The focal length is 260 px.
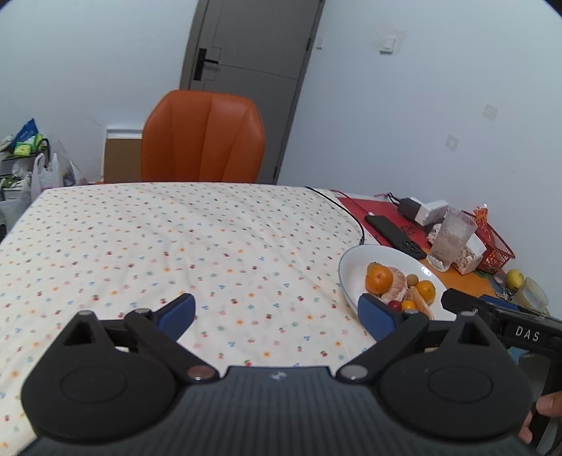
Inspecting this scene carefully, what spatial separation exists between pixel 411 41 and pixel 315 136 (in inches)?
36.35

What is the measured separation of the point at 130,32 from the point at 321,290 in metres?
1.906

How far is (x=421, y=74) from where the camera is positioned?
0.831 meters

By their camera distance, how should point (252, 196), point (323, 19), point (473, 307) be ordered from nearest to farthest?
1. point (473, 307)
2. point (252, 196)
3. point (323, 19)

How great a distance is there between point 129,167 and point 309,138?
1.277m

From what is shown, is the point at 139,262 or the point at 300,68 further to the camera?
the point at 300,68

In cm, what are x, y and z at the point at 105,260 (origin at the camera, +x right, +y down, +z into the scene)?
(-24.1, 3.8, 30.7)

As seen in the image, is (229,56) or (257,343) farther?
(229,56)

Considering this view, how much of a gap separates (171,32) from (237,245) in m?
1.715

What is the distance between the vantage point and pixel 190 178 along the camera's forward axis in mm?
1026

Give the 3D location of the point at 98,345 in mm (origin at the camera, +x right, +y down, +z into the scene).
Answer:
(-55, 34, 61)

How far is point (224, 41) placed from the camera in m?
1.401

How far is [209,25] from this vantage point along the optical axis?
128.5cm

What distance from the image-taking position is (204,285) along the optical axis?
324mm

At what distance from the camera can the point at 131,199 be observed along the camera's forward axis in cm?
45.0

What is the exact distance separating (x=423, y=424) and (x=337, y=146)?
1.539 meters

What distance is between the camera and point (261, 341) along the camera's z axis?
0.905ft

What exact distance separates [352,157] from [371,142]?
16.8 centimetres

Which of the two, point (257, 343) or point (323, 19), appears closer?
point (257, 343)

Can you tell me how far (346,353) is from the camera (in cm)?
28.2

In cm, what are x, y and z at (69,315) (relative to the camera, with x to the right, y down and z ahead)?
(-24.2, 9.5, 22.0)

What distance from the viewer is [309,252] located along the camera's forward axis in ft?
1.443

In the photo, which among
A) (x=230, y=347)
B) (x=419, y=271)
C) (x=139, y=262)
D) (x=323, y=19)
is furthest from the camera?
(x=323, y=19)
